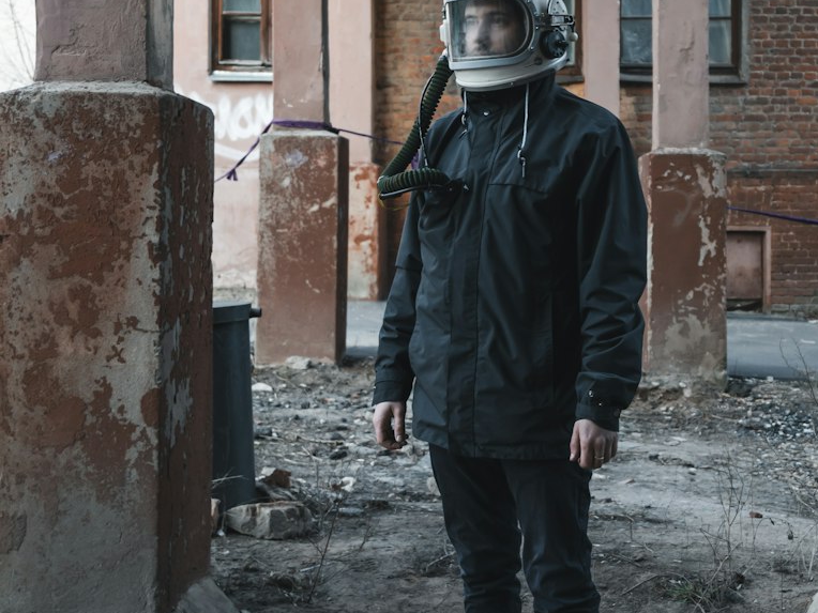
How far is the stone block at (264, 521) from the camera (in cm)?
520.3
